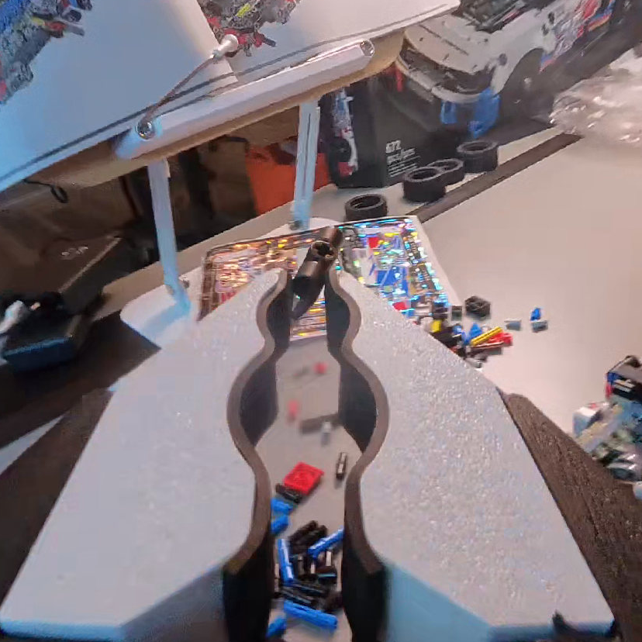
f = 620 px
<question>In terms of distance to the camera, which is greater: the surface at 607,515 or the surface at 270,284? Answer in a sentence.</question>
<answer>I'd go with the surface at 270,284.</answer>
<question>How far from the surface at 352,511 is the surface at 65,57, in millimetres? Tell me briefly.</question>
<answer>352 millimetres or so.</answer>
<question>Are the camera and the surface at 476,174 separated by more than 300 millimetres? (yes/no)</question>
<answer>Yes.</answer>
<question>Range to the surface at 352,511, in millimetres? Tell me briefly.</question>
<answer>76 millimetres or so.</answer>
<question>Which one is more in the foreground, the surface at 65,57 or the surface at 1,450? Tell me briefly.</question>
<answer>Should be the surface at 65,57.</answer>
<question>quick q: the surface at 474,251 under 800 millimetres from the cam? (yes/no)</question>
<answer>Yes.</answer>
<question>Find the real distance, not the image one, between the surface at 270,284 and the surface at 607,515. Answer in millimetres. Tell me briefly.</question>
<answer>Somewhere around 72 millimetres.</answer>
